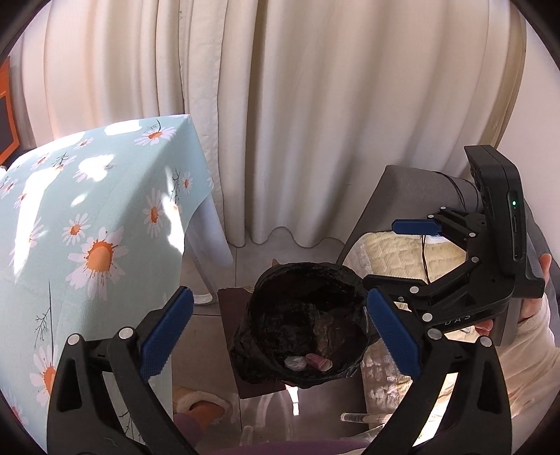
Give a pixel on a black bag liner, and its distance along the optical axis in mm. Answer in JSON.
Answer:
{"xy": [304, 315], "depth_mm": 527}

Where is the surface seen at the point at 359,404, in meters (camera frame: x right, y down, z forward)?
(0.310, 0.686, 0.581)

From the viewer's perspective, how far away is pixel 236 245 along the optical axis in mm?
1024

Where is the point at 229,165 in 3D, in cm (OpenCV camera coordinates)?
(-17.2, -21.6, 71.0)

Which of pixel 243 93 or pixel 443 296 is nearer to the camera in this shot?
pixel 443 296

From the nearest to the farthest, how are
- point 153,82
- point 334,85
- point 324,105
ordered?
point 153,82
point 334,85
point 324,105

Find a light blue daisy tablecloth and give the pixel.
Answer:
(87, 217)

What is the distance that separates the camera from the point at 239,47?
1.378 ft

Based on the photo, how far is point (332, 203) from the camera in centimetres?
91.8

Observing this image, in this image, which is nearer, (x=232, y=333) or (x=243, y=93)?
(x=232, y=333)

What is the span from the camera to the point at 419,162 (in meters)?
0.74

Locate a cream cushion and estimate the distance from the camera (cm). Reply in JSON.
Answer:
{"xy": [402, 252], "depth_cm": 59.2}

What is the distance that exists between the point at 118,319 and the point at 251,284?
80.7 centimetres

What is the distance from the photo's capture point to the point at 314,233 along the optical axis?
1.01 metres

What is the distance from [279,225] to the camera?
1.11 m

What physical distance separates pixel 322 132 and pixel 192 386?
101.2cm

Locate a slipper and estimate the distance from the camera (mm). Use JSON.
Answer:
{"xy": [202, 397], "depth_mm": 513}

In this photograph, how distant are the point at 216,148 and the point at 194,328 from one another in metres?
0.67

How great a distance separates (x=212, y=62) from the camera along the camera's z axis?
44.8cm

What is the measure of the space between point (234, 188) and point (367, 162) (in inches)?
20.58

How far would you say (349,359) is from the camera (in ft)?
1.10
